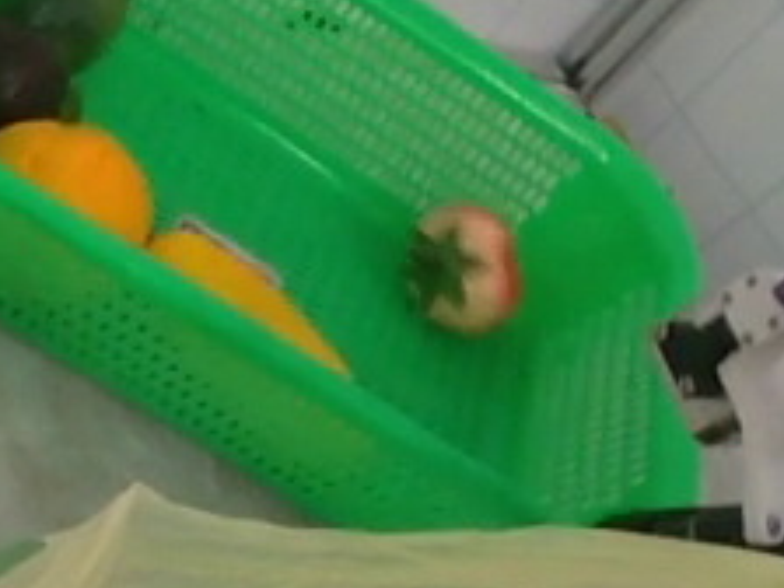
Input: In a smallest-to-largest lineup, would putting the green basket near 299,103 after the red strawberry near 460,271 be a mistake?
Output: no
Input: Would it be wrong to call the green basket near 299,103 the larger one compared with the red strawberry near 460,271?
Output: no
